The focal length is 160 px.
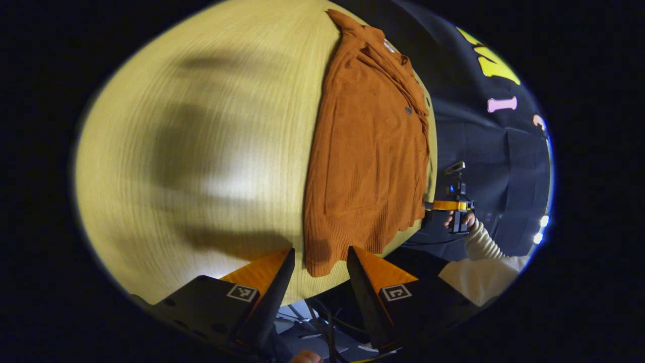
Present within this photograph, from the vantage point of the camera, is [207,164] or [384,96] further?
[384,96]

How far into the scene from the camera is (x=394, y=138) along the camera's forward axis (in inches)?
9.83

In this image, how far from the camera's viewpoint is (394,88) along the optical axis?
245mm

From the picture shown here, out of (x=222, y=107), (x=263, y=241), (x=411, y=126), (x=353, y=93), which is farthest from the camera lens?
(x=411, y=126)

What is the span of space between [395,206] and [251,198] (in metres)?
0.242

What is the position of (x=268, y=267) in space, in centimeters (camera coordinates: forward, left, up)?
(9.7, 3.8, -6.9)

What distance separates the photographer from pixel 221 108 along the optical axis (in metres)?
0.091

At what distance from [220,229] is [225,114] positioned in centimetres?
9.9

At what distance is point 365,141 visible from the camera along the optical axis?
0.196 meters

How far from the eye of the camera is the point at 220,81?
8.4 cm

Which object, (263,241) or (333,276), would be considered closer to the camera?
(263,241)

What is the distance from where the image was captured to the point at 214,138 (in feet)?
0.304

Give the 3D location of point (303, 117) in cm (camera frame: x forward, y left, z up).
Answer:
(14.8, 1.8, 7.6)

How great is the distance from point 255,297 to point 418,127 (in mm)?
488

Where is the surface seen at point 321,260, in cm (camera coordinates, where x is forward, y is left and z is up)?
(16.4, -0.1, -9.9)

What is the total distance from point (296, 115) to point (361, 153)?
9.4 cm

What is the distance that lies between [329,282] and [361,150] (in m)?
0.219

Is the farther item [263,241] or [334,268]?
[334,268]

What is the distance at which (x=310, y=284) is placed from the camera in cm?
17.0

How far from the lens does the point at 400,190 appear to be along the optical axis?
280mm

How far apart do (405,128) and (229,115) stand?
1.021 feet

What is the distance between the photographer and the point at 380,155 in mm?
219

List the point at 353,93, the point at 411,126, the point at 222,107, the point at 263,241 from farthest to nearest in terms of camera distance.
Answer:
the point at 411,126
the point at 353,93
the point at 263,241
the point at 222,107
